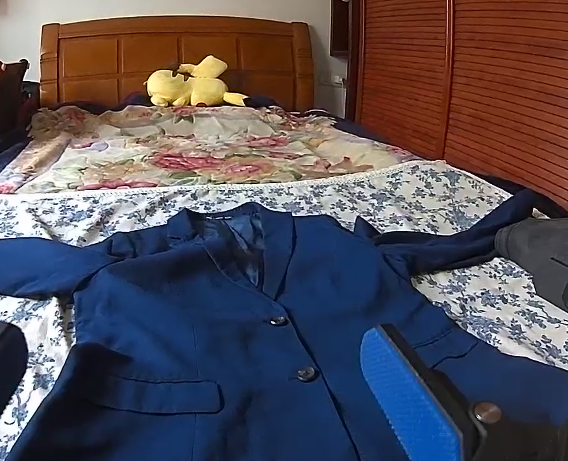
Prompt: Give the depth of the wardrobe @ 491,8 relative to the camera. Give it in centimeters. Reply in plain English.
Response: The z-distance from the camera to the wardrobe @ 491,8 is 98.2 cm.

Prompt: checking depth order, the navy blue blazer @ 200,402 or the floral quilt @ 200,150 nearer the camera? Reply in plain English.
Response: In the depth comparison of the navy blue blazer @ 200,402 and the floral quilt @ 200,150, the closer one is the navy blue blazer.

Prompt: In terms of depth, which comes first from the camera: the spot at 396,297 or the spot at 210,391? Reply in plain English.
Response: Of the spot at 396,297 and the spot at 210,391, the camera is closer to the spot at 210,391.

Prompt: What's the depth to the spot at 337,132? Give it in centimeters. Reply in plain English.
Response: Measured from the camera, the spot at 337,132 is 157.1 cm away.

Prompt: Give me the range from the camera to the spot at 30,200. Give it in centimeters. Reply in plain English.
Response: The camera's distance to the spot at 30,200 comes out to 77.5 cm.

